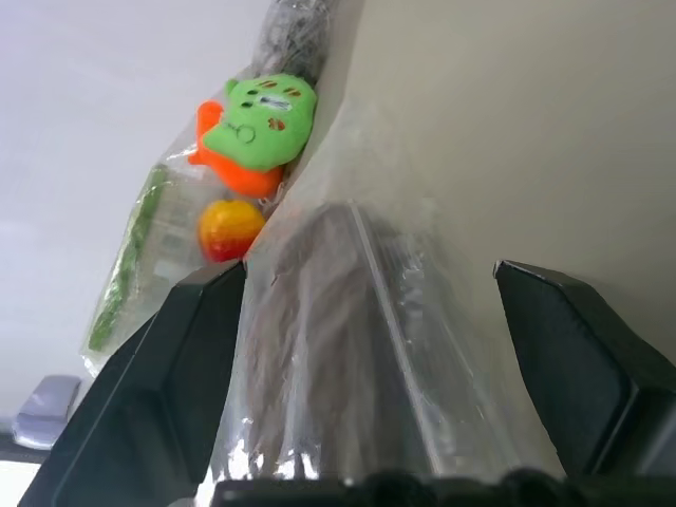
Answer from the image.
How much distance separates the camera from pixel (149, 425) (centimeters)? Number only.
6.3
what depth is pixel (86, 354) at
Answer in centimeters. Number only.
35.9
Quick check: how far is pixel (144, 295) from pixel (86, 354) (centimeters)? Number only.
6.9
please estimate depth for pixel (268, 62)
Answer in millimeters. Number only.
408
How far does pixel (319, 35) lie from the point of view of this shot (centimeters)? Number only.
37.9
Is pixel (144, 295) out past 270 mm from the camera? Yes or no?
Yes
